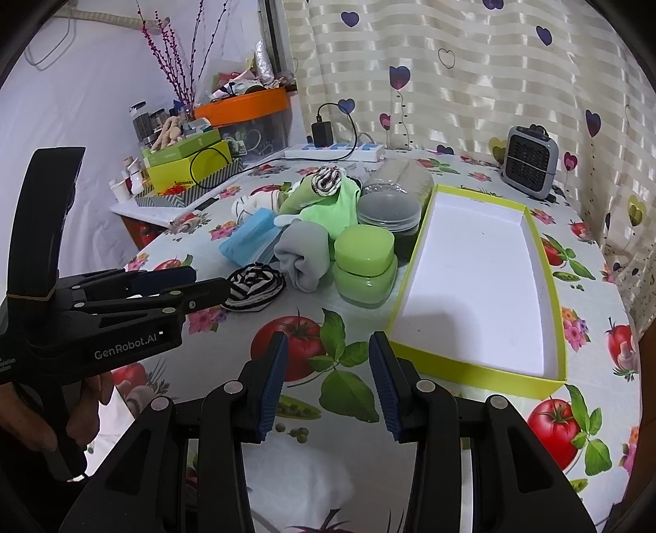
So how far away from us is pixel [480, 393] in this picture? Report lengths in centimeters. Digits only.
15.1
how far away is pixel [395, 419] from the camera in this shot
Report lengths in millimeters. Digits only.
70
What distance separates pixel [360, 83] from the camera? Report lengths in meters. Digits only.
0.514
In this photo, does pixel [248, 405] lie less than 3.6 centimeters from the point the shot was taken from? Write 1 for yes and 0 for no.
0
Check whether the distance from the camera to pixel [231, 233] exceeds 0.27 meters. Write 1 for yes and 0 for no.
1
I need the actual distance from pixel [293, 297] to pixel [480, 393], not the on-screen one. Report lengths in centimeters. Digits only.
19.5
